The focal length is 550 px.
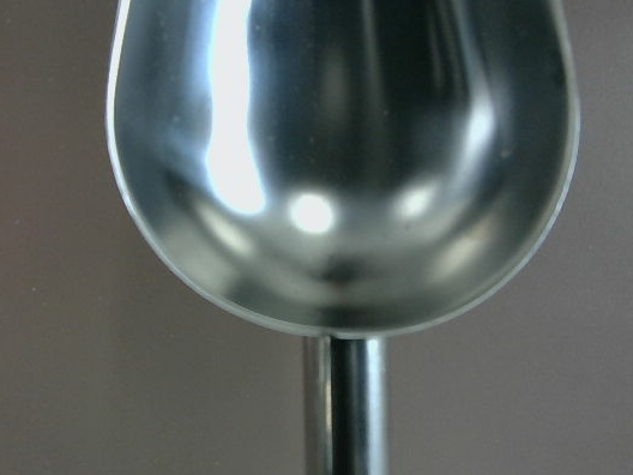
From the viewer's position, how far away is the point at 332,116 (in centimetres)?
13.7

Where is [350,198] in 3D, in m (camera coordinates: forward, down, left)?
(0.137, -0.010, -0.008)

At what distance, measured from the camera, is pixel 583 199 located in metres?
0.320

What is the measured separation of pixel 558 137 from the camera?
0.456ft

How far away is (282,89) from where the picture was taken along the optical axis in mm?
138

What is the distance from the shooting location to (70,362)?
0.320m

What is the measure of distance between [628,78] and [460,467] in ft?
0.799

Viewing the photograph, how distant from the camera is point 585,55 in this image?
0.307 m

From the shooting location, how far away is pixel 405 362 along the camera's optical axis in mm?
330

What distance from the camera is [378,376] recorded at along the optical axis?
104 mm

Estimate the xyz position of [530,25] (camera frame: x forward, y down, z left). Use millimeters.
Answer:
(143, -55, -55)

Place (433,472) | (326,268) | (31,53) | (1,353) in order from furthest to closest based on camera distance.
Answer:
(433,472) → (1,353) → (31,53) → (326,268)

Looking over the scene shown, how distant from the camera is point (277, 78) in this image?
0.452ft

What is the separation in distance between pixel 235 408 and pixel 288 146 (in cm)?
23.3

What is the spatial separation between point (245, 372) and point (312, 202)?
213mm

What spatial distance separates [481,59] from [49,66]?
24.7cm

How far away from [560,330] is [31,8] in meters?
0.347

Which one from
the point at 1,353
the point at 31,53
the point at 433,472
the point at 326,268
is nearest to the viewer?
the point at 326,268

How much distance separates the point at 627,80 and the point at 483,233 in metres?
0.236

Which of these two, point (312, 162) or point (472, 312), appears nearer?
point (312, 162)

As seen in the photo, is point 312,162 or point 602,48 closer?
point 312,162

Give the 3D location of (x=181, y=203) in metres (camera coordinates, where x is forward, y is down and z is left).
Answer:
(0.131, -0.008, 0.032)

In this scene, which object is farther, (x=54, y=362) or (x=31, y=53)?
(x=54, y=362)
